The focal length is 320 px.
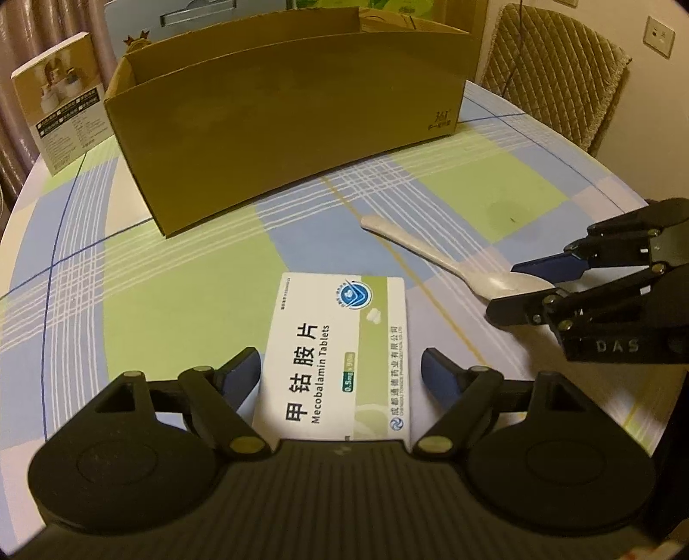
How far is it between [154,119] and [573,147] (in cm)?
52.0

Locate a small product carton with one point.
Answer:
[64,121]

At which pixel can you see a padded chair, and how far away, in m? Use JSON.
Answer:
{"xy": [555, 73], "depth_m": 0.611}

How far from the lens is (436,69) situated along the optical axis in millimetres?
260

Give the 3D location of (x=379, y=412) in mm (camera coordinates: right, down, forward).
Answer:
(19, 72, 157)

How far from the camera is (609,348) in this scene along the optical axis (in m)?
0.09

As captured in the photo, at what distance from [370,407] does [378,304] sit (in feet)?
0.22

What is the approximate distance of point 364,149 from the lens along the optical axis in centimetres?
29.5

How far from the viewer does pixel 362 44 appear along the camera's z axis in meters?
0.21

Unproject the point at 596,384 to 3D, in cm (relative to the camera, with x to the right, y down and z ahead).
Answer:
(17.4, 7.5, 15.9)

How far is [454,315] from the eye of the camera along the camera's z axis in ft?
0.65

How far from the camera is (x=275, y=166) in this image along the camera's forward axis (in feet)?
0.84

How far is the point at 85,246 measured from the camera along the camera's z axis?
23.8 centimetres

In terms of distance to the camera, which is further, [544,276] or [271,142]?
[271,142]

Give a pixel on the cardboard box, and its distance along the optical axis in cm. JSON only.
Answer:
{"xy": [293, 142], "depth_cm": 24.7}

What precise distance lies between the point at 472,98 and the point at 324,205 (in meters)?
0.36

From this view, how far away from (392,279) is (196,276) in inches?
5.52

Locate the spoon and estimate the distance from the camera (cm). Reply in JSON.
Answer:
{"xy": [431, 254], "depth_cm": 22.5}

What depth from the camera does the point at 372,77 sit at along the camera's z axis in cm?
23.5

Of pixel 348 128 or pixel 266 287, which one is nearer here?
pixel 266 287

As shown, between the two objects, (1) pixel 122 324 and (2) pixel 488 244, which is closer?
(1) pixel 122 324
